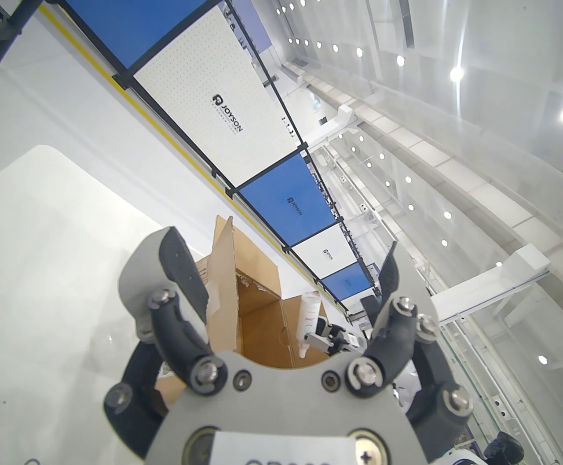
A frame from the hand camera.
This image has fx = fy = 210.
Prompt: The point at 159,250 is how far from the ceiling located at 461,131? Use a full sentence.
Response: A string stretched from the ceiling located at 461,131 to the point at 159,250 would measure 624cm.

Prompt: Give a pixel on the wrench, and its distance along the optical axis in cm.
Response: I can't see the wrench here.

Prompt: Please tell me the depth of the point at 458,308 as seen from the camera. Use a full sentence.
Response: The point at 458,308 sits 438cm from the camera.

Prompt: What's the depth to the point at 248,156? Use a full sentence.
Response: The distance between the lens and the point at 248,156 is 254cm.

